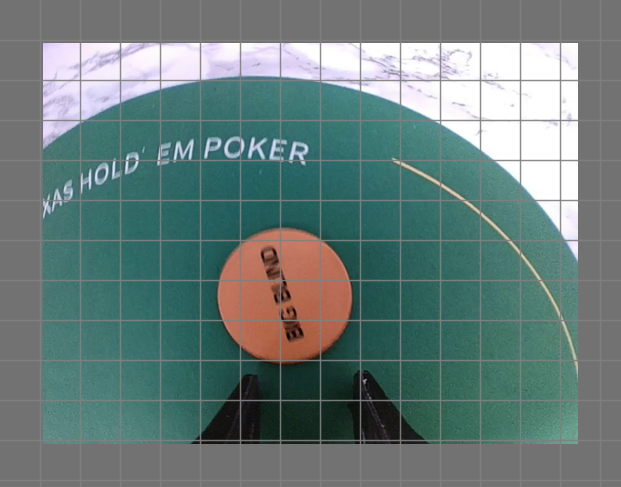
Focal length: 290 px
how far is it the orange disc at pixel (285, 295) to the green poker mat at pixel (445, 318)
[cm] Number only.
6.5
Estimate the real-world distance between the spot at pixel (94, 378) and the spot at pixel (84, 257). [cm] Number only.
5.5
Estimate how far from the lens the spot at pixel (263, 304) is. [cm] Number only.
10.1
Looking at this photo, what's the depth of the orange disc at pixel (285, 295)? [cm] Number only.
10.2
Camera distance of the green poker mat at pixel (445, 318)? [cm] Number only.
10.4
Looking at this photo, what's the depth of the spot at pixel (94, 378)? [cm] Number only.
9.2
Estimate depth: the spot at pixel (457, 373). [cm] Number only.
9.8
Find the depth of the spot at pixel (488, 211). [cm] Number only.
11.7
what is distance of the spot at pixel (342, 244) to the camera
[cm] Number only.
11.1
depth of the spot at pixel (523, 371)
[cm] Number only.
9.7
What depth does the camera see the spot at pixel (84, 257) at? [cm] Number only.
10.6
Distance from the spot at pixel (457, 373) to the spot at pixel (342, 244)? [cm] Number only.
7.2
